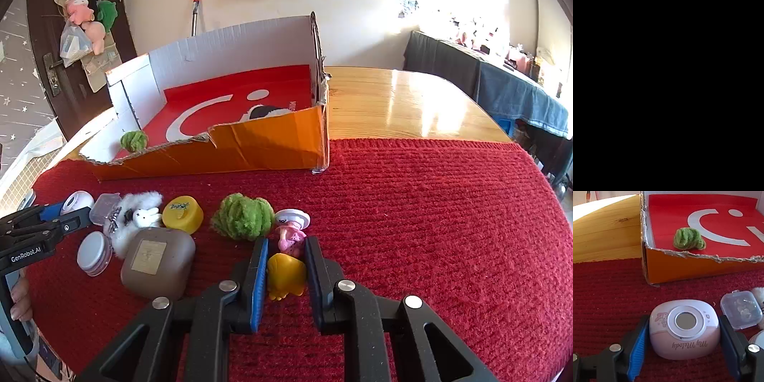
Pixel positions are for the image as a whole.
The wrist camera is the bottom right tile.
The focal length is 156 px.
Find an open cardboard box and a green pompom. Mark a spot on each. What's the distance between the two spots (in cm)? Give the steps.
Open cardboard box: pixel (721, 266), depth ≈ 14.3 cm
Green pompom: pixel (688, 239), depth ≈ 18.1 cm
Gap across the image ≈ 4.6 cm
Depth gap = 18.1 - 14.3 = 3.8 cm
Total distance = sqrt(gap across the image^2 + depth gap^2) = sqrt(4.6^2 + 3.8^2) = 6.0 cm
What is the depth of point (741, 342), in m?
0.084
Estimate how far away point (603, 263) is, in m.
0.180
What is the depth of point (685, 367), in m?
0.106
